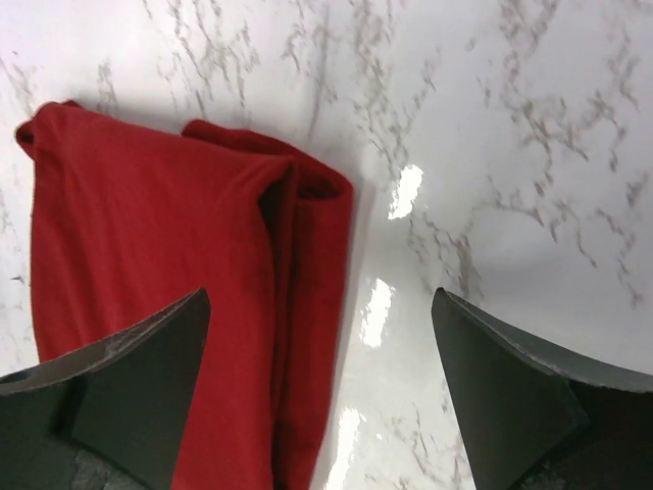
> whats the distance to the cloth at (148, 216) from the gripper fingers
Answer in inches. Answer in a sentence.
The cloth sits 4.0 inches from the gripper's fingertips.
